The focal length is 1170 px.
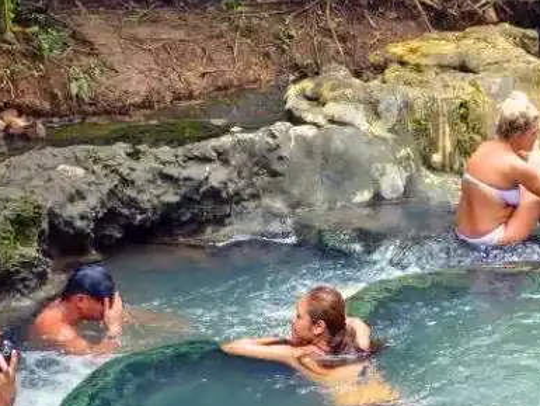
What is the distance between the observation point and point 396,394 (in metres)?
5.41

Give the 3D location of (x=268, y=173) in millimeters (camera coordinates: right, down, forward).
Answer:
(-1, -202, 8098)

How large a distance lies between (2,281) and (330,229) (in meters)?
2.08

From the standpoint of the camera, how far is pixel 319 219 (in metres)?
7.91

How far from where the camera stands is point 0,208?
6697 mm

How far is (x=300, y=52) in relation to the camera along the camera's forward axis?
10.6 metres

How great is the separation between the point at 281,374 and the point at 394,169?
10.6 feet

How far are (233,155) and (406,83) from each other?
1825 mm

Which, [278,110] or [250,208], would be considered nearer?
[250,208]

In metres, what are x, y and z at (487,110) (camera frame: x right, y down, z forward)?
(1.66, -0.71, 8.87)

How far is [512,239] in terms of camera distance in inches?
288

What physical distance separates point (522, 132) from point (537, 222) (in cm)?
61

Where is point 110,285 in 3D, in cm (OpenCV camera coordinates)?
(-77, 41, 601)

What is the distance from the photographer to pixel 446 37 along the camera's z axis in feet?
34.5

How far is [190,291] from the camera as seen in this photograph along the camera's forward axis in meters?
6.97

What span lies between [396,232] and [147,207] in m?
1.59

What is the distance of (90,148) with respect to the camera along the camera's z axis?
770 centimetres

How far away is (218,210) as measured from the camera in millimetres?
7797

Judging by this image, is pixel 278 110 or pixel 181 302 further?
pixel 278 110

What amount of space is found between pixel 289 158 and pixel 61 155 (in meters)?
1.58
